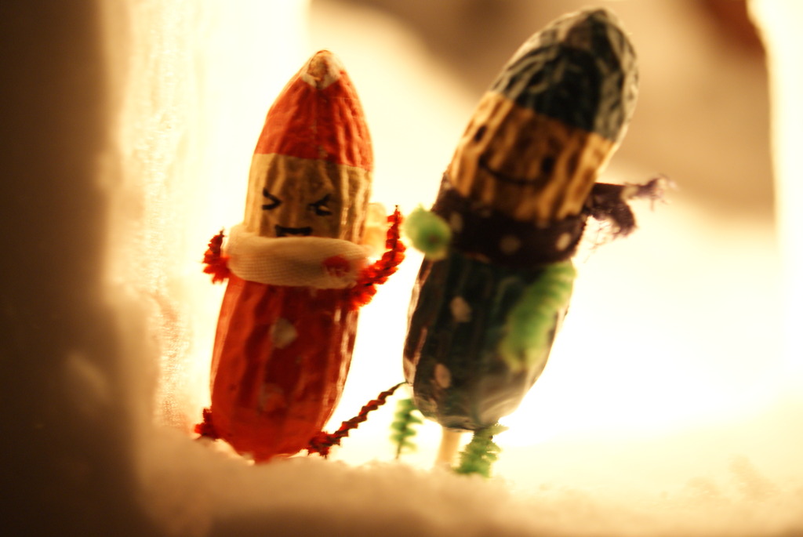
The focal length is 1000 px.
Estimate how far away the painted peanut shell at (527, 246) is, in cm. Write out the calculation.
Endpoints: (634, 48), (414, 404)
True size ≈ 5.1 cm
Size in pixels = √((634 − 414)² + (404 − 48)²) = 418 px
Depth = focal length × true size ÷ size in pixels = 1000 × 5.1 ÷ 418 = 12.2 cm
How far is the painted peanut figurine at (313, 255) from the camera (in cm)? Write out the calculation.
Endpoints: (315, 52), (292, 456)
True size ≈ 5.0 cm
Size in pixels = √((315 − 292)² + (456 − 52)²) = 405 px
Depth = focal length × true size ÷ size in pixels = 1000 × 5.0 ÷ 405 = 12.3 cm
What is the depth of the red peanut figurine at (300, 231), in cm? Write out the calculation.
Endpoints: (316, 52), (297, 453)
True size ≈ 5.0 cm
Size in pixels = √((316 − 297)² + (453 − 52)²) = 401 px
Depth = focal length × true size ÷ size in pixels = 1000 × 5.0 ÷ 401 = 12.5 cm
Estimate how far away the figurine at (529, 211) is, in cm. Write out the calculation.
Endpoints: (637, 57), (413, 403)
True size ≈ 5.0 cm
Size in pixels = √((637 − 413)² + (403 − 57)²) = 412 px
Depth = focal length × true size ÷ size in pixels = 1000 × 5.0 ÷ 412 = 12.1 cm
